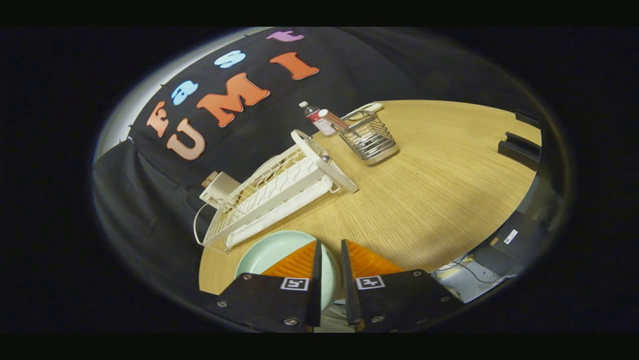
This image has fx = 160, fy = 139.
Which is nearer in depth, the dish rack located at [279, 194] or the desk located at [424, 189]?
The desk
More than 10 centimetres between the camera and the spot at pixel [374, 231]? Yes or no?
Yes
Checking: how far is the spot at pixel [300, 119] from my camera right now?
75.8 centimetres
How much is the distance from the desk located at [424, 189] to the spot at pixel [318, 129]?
72.3 centimetres
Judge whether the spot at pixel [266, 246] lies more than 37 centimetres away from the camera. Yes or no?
No
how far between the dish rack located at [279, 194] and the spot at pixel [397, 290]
24.5 centimetres
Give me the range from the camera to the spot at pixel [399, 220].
18.0 centimetres
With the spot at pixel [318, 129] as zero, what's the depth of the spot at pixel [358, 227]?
-59.1 centimetres
